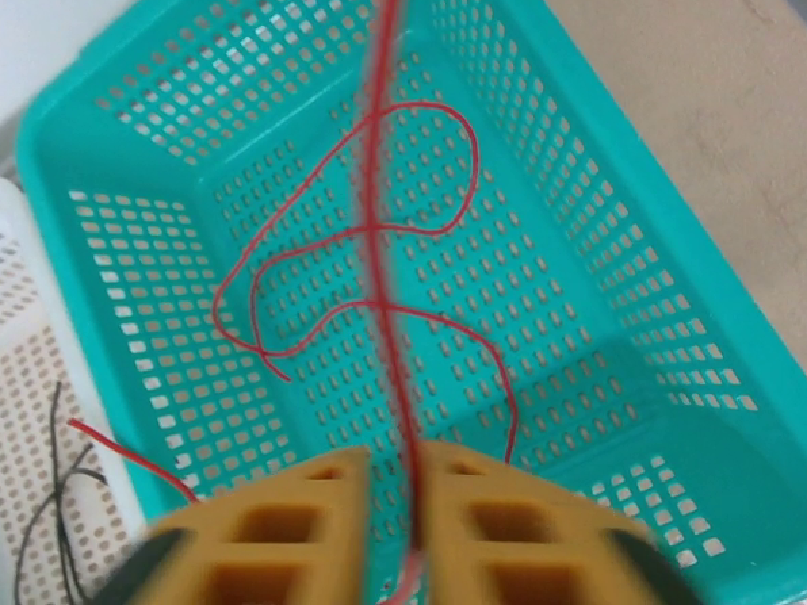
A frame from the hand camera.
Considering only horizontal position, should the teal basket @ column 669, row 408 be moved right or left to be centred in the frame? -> left
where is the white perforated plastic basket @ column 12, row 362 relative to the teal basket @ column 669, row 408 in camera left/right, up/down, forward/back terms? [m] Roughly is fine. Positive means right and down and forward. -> -0.43, 0.00, 0.14
